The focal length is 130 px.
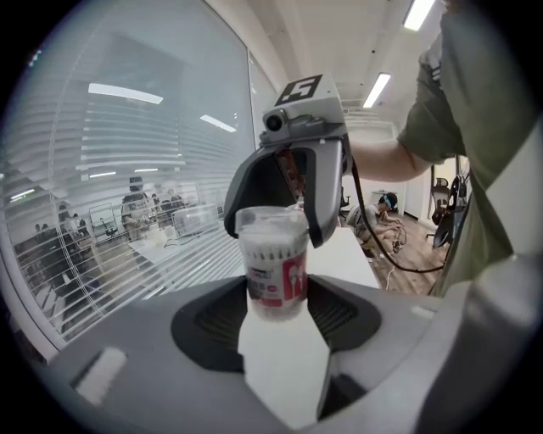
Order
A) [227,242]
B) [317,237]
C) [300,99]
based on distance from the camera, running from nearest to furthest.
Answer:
1. [317,237]
2. [300,99]
3. [227,242]

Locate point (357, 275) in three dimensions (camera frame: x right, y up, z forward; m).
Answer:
(0.333, -0.232, 0.415)

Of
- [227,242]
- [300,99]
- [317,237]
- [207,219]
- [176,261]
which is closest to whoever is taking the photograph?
[317,237]

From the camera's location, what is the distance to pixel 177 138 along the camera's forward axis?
1.046 feet

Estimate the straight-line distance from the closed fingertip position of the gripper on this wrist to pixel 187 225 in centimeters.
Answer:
39.8

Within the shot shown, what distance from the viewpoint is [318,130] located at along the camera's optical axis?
0.105 m

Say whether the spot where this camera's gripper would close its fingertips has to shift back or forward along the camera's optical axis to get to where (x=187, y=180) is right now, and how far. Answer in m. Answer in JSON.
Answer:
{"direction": "forward", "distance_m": 0.265}

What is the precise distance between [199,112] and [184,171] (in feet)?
0.843

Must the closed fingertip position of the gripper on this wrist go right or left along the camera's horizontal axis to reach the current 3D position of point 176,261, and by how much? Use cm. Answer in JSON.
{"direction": "left", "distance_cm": 30.8}

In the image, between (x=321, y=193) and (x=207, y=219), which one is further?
(x=207, y=219)

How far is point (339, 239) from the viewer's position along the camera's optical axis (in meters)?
0.723

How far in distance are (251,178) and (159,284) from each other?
0.414 metres

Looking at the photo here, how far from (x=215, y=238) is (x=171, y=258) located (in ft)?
0.634

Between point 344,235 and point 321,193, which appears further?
point 344,235

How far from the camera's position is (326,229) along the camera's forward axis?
0.068m

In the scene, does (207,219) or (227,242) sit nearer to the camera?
(207,219)

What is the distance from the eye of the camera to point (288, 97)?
4.88 inches

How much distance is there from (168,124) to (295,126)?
424 mm

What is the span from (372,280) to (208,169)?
2.466ft

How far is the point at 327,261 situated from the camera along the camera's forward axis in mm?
540

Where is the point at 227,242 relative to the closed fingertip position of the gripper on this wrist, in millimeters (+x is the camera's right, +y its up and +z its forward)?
(-212, -74, 457)

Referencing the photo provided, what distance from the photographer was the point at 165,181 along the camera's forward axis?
0.303 m

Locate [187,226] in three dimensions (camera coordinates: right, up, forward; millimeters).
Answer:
(-282, -38, 383)

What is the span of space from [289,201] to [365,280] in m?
0.456

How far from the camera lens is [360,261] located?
488 millimetres

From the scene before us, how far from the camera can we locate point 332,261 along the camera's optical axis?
1.760 feet

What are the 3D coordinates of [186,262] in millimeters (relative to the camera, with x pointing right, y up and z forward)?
(-287, -158, 368)
